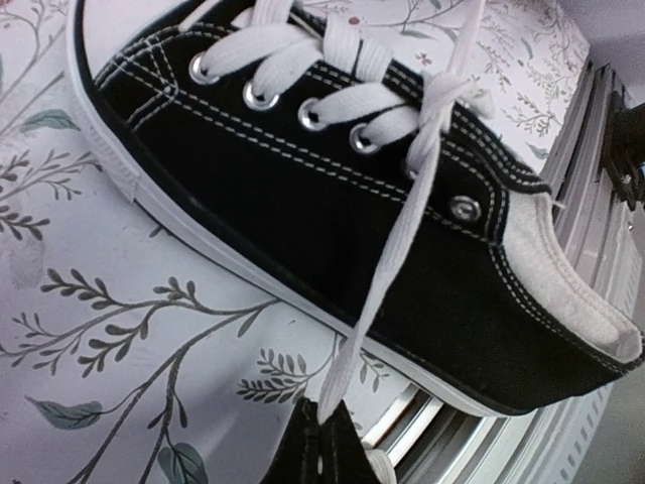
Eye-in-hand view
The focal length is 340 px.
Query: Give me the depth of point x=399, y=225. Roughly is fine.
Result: 8 cm.
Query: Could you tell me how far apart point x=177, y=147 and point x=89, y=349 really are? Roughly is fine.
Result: 7 cm.
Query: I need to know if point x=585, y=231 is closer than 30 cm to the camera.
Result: Yes.
